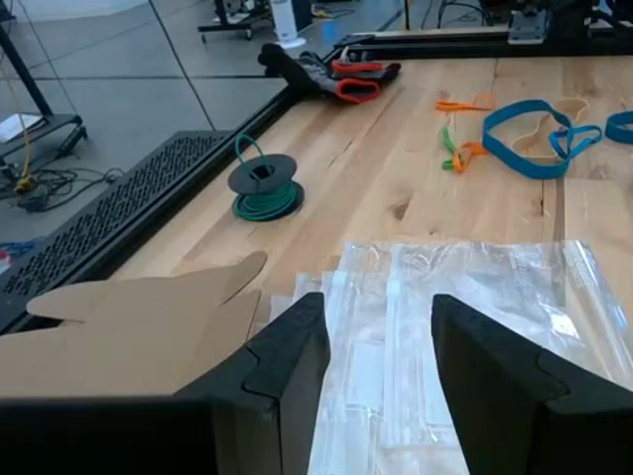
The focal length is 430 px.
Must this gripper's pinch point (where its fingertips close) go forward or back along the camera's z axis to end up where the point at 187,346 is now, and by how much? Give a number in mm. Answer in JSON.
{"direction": "forward", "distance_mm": 144}

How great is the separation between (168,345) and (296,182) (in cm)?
22.4

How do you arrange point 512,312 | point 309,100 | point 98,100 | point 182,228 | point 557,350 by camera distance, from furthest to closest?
point 98,100 → point 309,100 → point 182,228 → point 512,312 → point 557,350

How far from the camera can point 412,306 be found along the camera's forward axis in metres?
0.292

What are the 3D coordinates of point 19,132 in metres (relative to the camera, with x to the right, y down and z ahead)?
(-1.814, -0.641, 2.721)

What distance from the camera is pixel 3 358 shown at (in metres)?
0.281

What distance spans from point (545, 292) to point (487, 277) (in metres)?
0.039

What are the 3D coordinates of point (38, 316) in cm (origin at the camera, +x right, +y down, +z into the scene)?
(-21.0, 6.0, 33.5)

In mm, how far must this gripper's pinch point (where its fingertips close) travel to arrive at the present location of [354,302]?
199

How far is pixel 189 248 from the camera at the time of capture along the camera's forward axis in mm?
398

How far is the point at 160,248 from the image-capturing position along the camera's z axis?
40.7cm

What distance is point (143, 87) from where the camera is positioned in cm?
332.3

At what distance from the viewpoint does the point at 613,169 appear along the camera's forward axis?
0.377m

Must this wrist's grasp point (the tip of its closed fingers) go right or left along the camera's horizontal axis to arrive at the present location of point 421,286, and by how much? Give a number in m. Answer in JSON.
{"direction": "right", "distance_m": 0.059}

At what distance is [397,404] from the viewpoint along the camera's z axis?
23.8 cm

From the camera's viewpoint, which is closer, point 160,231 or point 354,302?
point 354,302

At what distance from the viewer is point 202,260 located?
380mm

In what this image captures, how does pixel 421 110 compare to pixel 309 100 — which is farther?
pixel 309 100

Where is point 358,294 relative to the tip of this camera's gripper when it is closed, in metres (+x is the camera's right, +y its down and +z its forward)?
(0.013, 0.022, 0.203)

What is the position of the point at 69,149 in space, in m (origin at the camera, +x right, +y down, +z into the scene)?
(-1.498, -0.532, 2.688)

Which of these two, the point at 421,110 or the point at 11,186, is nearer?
the point at 421,110

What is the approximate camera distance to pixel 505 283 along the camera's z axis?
0.293 m

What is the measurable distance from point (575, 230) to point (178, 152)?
30.32 inches

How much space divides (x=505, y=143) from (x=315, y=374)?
16.95 inches

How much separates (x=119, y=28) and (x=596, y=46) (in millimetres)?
4626

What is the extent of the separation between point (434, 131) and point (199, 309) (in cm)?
34.2

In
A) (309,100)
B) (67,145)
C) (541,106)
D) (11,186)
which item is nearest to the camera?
(541,106)
